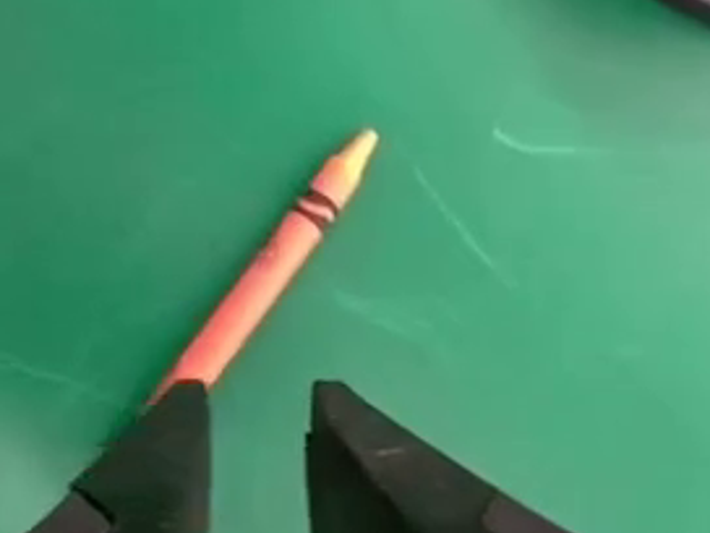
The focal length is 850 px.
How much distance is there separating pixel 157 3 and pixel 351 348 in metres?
0.085

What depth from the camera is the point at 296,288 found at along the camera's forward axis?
0.613ft

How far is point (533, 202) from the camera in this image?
0.205 metres

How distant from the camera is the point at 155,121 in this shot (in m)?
0.176

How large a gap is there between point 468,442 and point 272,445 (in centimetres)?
4.6

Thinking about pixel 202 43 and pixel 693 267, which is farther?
pixel 693 267

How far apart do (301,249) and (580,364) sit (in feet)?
0.243

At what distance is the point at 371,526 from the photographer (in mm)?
82

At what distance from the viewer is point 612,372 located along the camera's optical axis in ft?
0.697

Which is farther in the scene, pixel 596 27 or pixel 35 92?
pixel 596 27

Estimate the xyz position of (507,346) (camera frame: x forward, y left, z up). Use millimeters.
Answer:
(204, -34, -18)

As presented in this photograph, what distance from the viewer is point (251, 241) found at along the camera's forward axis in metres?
0.183

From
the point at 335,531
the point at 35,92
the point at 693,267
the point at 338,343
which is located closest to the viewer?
the point at 335,531

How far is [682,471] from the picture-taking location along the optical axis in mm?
219

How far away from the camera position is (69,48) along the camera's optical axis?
6.68 inches

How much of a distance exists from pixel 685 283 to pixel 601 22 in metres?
0.065

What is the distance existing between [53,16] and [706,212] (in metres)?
0.158

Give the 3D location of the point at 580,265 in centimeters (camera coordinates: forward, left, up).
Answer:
(21.0, -5.1, 0.0)

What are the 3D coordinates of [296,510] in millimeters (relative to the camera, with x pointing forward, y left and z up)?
(188, 13, -54)

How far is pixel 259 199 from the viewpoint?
0.184 metres

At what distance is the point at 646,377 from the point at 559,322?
0.086 feet

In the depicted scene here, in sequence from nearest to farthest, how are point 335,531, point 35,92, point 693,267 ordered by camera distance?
point 335,531 → point 35,92 → point 693,267

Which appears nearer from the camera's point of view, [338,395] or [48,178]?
[338,395]
